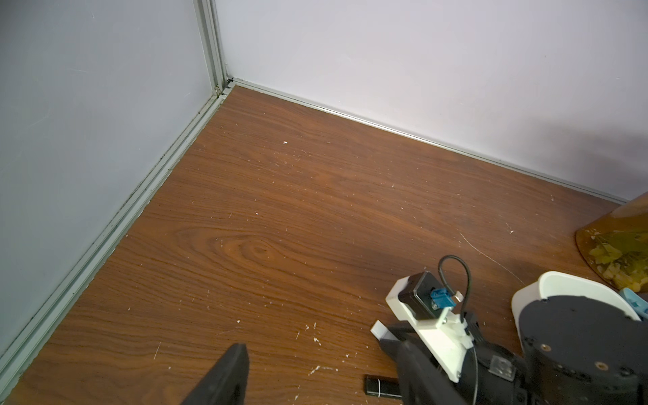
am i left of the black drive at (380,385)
Yes
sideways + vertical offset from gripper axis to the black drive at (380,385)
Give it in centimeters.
Right by 6.9 centimeters, down by 21.3 centimeters
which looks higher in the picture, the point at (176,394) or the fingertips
The fingertips
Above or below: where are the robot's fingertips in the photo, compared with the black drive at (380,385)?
Above
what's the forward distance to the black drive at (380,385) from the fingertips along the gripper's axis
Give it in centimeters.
10.0 centimeters
